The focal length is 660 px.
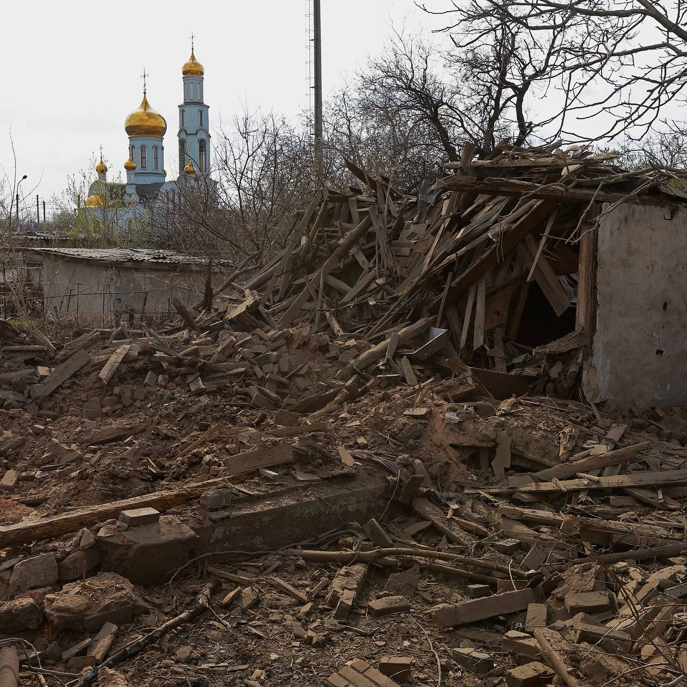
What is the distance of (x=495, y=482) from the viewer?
6605mm

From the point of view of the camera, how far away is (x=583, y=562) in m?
4.93

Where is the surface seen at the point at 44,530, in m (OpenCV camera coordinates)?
(-2.12, 1.32, 4.68)

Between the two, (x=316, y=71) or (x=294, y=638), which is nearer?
(x=294, y=638)

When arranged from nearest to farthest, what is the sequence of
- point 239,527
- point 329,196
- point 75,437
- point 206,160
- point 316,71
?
point 239,527 → point 75,437 → point 329,196 → point 316,71 → point 206,160

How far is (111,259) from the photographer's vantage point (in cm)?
2180

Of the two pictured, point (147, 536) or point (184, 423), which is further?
point (184, 423)

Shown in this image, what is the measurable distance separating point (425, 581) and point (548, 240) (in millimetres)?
5549

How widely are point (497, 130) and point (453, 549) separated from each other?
704 inches

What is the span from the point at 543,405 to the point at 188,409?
172 inches

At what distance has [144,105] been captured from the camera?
58906mm

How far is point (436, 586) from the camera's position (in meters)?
4.88

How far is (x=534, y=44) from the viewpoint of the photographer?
5.67 metres

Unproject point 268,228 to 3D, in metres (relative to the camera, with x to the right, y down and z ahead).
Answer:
(-2.37, -3.65, 20.97)

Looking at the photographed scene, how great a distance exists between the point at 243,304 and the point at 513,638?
804 cm

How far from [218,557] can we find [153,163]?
6055 cm

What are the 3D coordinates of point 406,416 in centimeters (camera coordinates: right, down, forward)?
(68, 80, 722)

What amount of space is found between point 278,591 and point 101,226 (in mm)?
34727

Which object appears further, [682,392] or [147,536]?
[682,392]

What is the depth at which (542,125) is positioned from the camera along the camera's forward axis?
5.29 metres

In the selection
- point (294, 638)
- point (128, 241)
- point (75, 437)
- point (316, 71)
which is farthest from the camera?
point (128, 241)

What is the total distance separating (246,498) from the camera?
531 centimetres

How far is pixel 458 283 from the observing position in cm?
943
